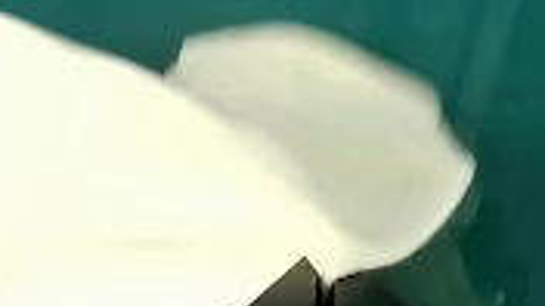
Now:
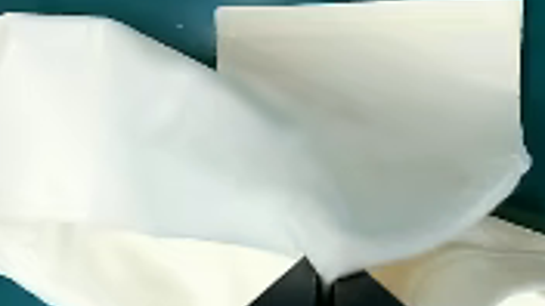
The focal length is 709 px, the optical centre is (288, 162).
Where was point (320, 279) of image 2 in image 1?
on the gripper
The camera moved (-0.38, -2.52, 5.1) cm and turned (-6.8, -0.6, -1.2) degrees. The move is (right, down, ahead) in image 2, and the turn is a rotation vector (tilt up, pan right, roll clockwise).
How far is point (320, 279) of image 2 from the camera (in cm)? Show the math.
Same point in image 1: it moves with the camera, so can't triangulate
Estimated depth ≈ 15.0 cm
